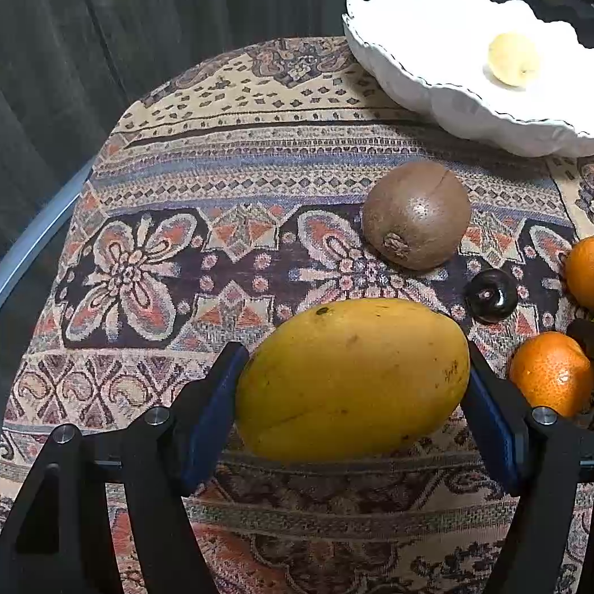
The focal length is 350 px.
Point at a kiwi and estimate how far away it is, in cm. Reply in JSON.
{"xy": [416, 214], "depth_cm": 16.7}
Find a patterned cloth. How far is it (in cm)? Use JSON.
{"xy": [154, 187], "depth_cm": 22.7}
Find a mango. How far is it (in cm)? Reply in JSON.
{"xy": [354, 379], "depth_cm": 8.6}
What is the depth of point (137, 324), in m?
0.17
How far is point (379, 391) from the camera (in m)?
0.09
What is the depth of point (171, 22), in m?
0.31
